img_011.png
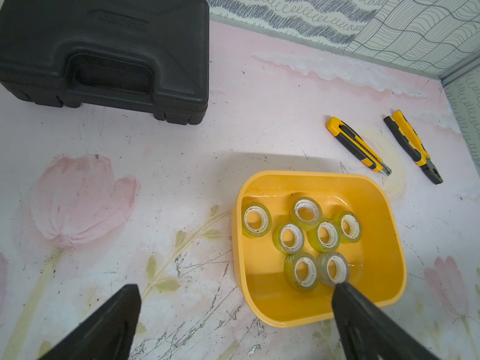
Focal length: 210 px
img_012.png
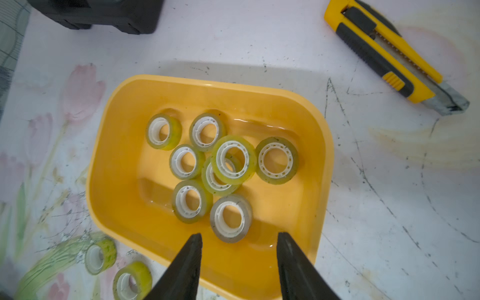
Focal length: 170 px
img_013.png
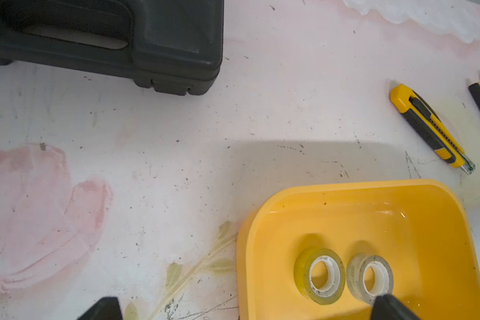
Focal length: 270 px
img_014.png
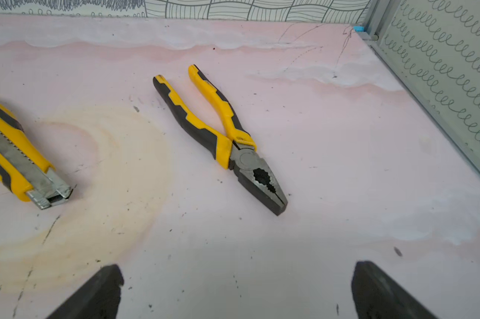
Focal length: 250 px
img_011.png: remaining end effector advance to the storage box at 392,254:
159 millimetres
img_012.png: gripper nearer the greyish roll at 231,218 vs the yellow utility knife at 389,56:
The greyish roll
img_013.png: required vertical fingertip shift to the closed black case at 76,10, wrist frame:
Up: 92 millimetres
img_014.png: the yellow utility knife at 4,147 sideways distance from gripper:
Left: 177 millimetres
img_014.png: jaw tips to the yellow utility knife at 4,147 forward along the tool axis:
103 millimetres
